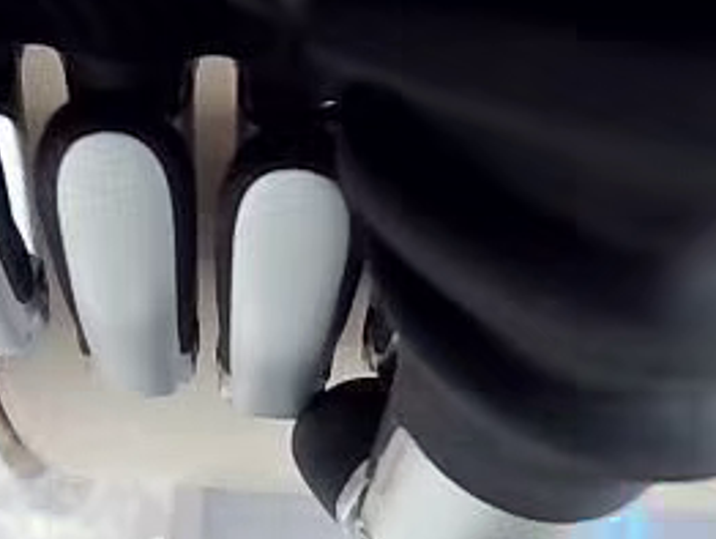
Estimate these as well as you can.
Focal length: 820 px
* **depth reading for point x=321, y=351 (centimeters):** 10
* **depth reading for point x=408, y=351 (centimeters):** 7
* **range to point x=356, y=466 (centimeters):** 10
* **which nearer point x=304, y=302 vs point x=42, y=403:** point x=304, y=302
* **3D distance between point x=408, y=351 and point x=356, y=466 (centimeters):** 3
* **more distant: point x=91, y=181 or point x=624, y=428:** point x=91, y=181
* **estimated 3D distance, point x=304, y=302 to point x=321, y=351 (centimeters):** 1
